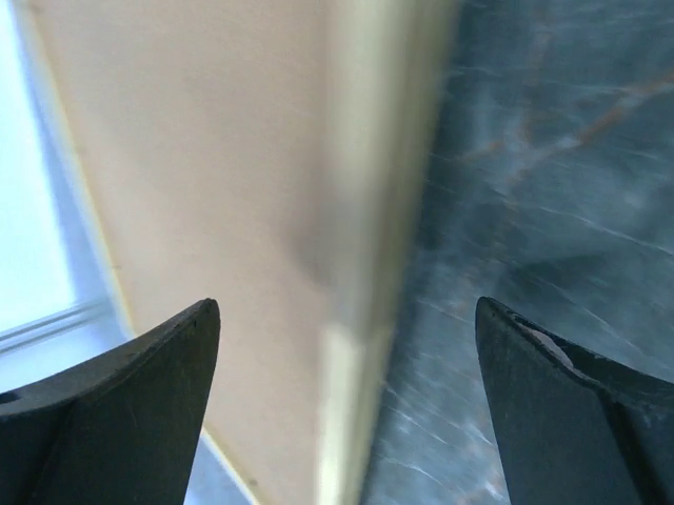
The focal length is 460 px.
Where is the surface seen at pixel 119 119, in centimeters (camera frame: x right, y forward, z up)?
(-15.8, 33.5, 9.7)

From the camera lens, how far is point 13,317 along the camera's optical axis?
785 mm

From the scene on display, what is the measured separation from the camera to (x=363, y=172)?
175mm

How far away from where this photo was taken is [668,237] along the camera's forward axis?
110 mm

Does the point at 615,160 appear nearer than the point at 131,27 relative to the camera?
Yes

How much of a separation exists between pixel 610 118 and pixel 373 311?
0.119 m

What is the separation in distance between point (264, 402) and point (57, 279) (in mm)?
653

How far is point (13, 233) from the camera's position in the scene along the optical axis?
699mm

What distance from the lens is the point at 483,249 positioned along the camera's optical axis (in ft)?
0.498

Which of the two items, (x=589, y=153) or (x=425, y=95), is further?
(x=425, y=95)

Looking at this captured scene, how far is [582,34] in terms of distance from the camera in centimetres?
11.1

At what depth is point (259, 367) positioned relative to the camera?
0.297m

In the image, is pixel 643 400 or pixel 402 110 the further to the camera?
pixel 402 110

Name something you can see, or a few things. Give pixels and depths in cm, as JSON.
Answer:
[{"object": "blurred wooden rail", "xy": [373, 189], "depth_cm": 17.5}]

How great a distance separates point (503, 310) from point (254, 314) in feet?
0.596

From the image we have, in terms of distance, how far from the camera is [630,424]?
0.203 ft

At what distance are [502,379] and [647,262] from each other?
0.161ft

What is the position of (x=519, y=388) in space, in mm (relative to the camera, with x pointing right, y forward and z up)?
(42, 103, -32)
